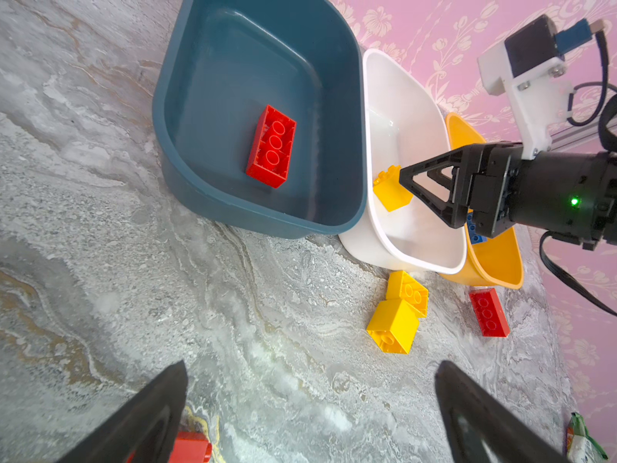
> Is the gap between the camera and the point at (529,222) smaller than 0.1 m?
no
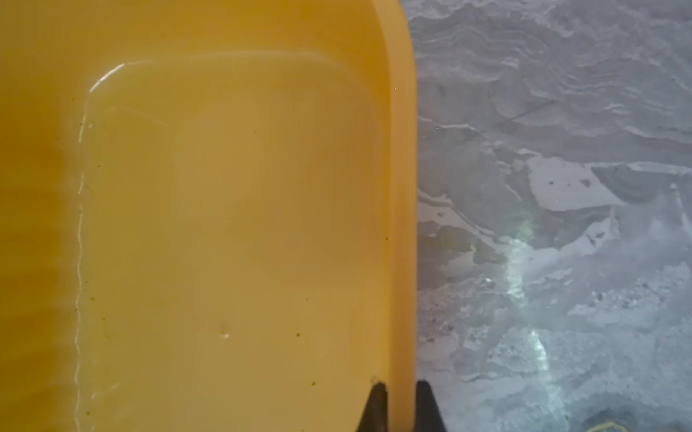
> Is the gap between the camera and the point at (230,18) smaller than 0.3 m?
yes
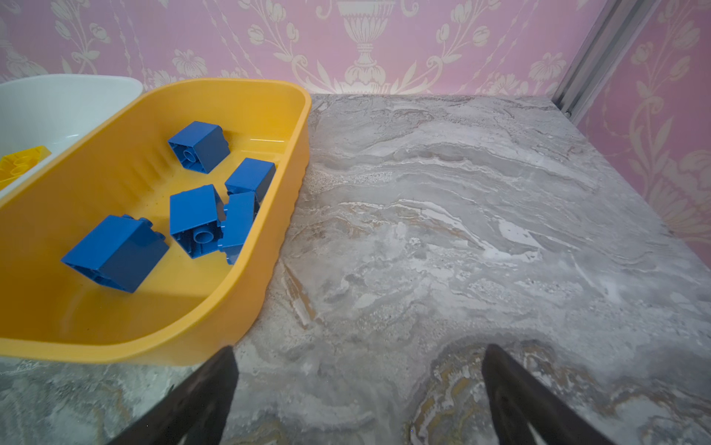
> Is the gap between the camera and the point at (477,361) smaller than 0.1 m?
no
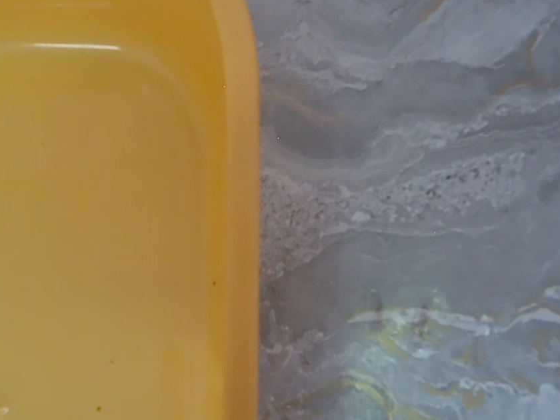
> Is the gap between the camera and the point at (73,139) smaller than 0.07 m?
no
